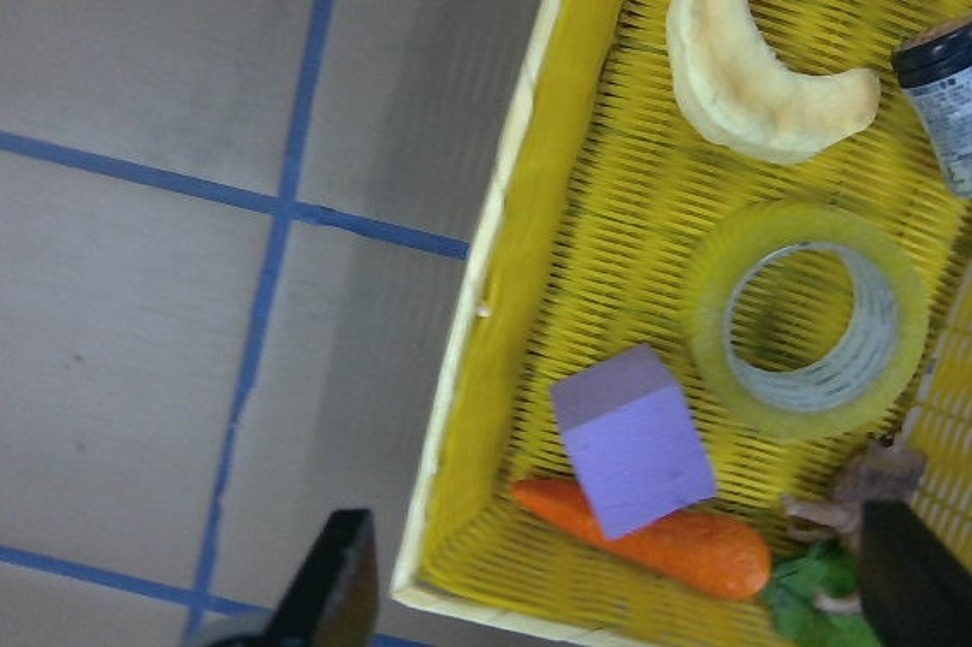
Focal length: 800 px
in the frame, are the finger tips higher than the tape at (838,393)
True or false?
false
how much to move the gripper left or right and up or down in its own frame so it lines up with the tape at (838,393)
right 0.124 m and down 0.041 m
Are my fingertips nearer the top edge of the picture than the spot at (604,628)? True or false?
true
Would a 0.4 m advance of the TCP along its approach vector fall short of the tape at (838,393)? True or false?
false
